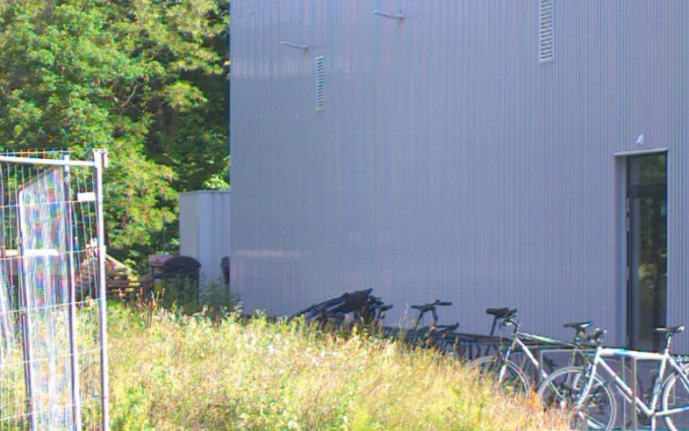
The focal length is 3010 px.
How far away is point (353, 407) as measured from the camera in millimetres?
22324

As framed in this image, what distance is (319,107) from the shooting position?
65.9 m

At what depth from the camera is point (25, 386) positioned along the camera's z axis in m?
22.9

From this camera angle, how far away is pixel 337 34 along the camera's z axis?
64.5m

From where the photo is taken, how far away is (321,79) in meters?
65.9

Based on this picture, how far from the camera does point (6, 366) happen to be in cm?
2702

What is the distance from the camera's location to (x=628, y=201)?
148 feet

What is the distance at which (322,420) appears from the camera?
22.1 meters
